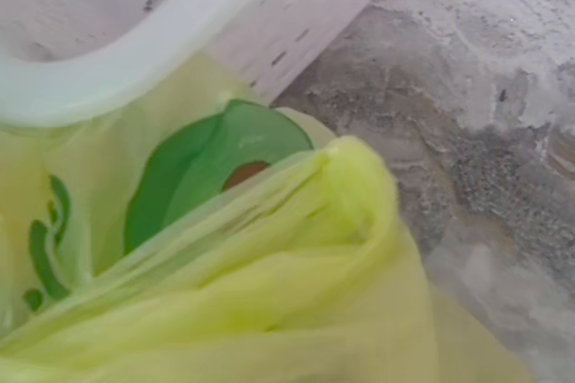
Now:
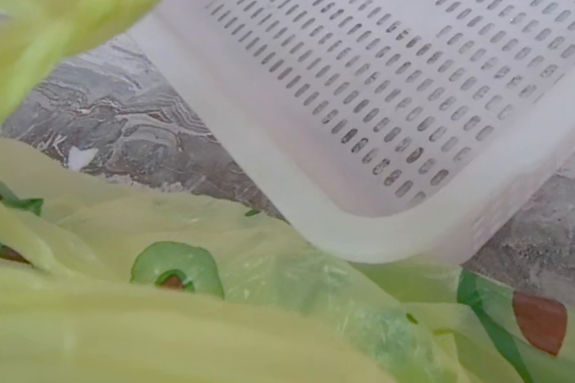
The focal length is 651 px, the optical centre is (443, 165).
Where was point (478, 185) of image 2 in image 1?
[203, 7]
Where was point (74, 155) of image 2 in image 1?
out of view
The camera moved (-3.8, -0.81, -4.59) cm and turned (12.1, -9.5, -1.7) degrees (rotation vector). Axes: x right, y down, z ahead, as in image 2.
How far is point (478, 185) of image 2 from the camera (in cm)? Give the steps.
Same point in image 1: (203, 7)
Lens distortion: small, but non-square pixels can throw off triangulation
Depth ≈ 19.9 cm
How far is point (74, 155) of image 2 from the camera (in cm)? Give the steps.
Same point in image 1: out of view, so can't triangulate
Depth ≈ 39.9 cm
